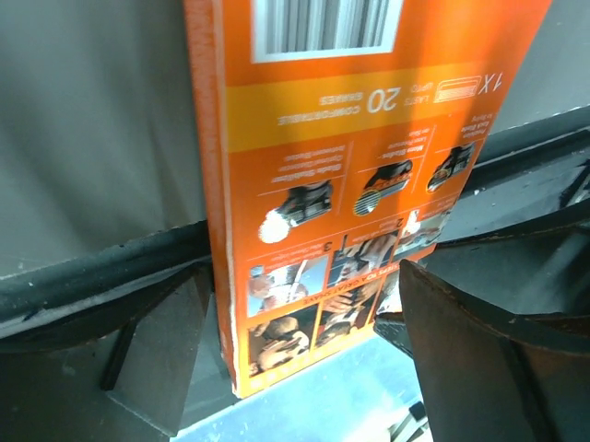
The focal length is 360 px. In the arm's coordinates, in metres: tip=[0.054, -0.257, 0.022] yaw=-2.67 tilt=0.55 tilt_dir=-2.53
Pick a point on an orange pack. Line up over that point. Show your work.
Orange pack: at (347, 112)
Spot straight below the gripper: (302, 267)
Error right in the image ≈ 0.006 m
Error up in the image ≈ 0.076 m
Image right, in the arm's axes = (cos(yaw), sin(yaw)) = (cos(-2.67), sin(-2.67)) = (-0.891, -0.454)
Image up, in the arm's axes = (-sin(yaw), cos(yaw)) = (0.454, -0.891)
Move = error right * image right + error up * image up = 0.006 * (-0.891, -0.454) + 0.076 * (0.454, -0.891) = (0.029, -0.070) m
Target = tip + move = (0.054, -0.257) + (0.029, -0.070) = (0.083, -0.327) m
Length of the move = sqrt(0.029^2 + (-0.070)^2) = 0.076 m
Lined up already (within 0.02 m)? 0.076 >= 0.02, so no
